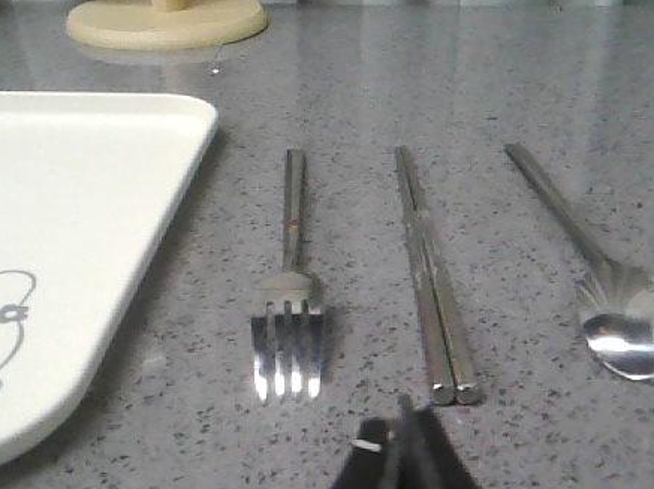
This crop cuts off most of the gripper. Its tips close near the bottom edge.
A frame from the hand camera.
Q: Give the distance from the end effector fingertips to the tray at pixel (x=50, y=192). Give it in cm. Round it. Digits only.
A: 27
